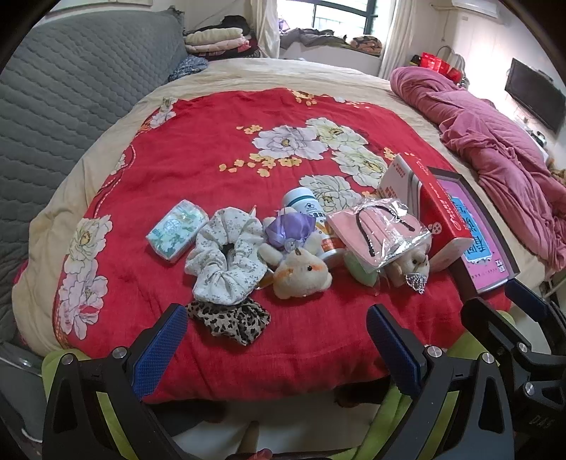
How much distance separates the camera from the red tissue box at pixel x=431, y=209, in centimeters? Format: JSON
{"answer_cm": 24.7}
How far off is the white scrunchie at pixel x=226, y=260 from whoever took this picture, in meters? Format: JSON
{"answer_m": 0.228}
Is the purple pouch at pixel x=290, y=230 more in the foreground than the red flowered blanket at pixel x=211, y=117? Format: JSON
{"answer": true}
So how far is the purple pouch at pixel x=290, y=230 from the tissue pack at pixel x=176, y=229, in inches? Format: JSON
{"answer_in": 5.6}
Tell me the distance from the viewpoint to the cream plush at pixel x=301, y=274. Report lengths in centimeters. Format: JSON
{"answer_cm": 21.0}
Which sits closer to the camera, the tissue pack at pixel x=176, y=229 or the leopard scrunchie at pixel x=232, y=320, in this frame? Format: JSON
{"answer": "leopard scrunchie"}
